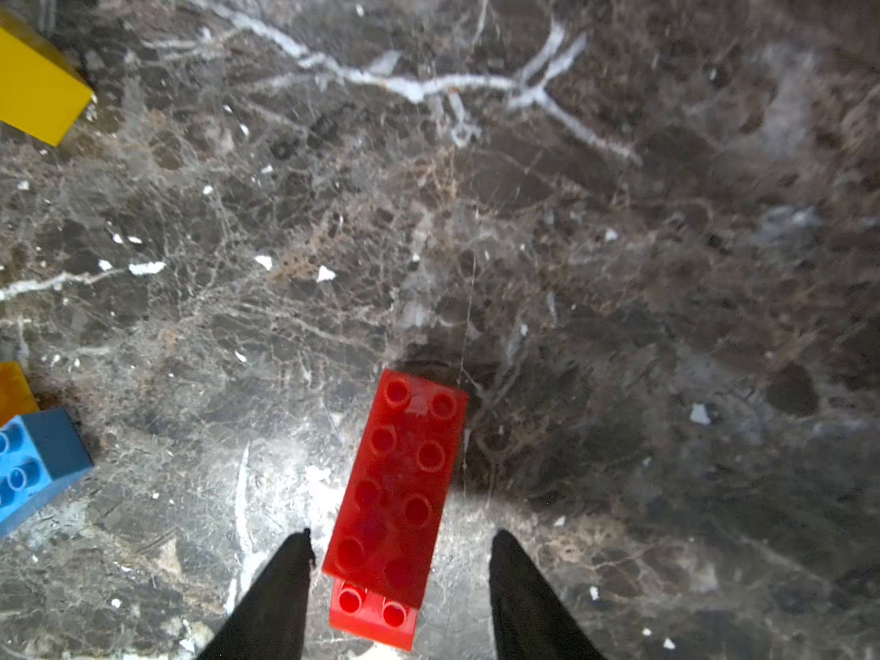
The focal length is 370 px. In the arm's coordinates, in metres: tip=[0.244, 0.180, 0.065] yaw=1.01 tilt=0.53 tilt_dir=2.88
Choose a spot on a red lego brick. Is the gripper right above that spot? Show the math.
Red lego brick: pixel (379, 555)
Where the gripper would land: (400, 536)
Offset right in the picture ≈ -0.005 m
Offset up in the picture ≈ -0.005 m
Picture right, in the arm's axes = (cos(yaw), sin(yaw)) = (cos(1.01), sin(1.01)) = (0.532, 0.847)
Picture up, in the arm's axes = (-sin(yaw), cos(yaw)) = (-0.847, 0.532)
Move = offset right * picture right + offset up * picture up = -0.005 * (0.532, 0.847) + (-0.005) * (-0.847, 0.532) = (0.002, -0.007) m
Goal = tip + move = (0.244, 0.180) + (0.002, -0.007) = (0.246, 0.173) m
Distance to move = sqrt(0.002^2 + (-0.007)^2) = 0.007 m
Lined up (within 0.02 m)? 0.007 < 0.02, so yes
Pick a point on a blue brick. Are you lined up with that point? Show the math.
Blue brick: pixel (31, 461)
Where the gripper would land: (400, 536)
Offset right in the picture ≈ -0.165 m
Offset up in the picture ≈ 0.003 m
Picture right, in the arm's axes = (cos(yaw), sin(yaw)) = (cos(1.01), sin(1.01)) = (0.532, 0.847)
Picture up, in the arm's axes = (-sin(yaw), cos(yaw)) = (-0.847, 0.532)
Move = offset right * picture right + offset up * picture up = -0.165 * (0.532, 0.847) + 0.003 * (-0.847, 0.532) = (-0.090, -0.138) m
Goal = tip + move = (0.244, 0.180) + (-0.090, -0.138) = (0.154, 0.042) m
Distance to move = sqrt((-0.090)^2 + (-0.138)^2) = 0.165 m
Lined up (within 0.02 m)? 0.165 >= 0.02, so no
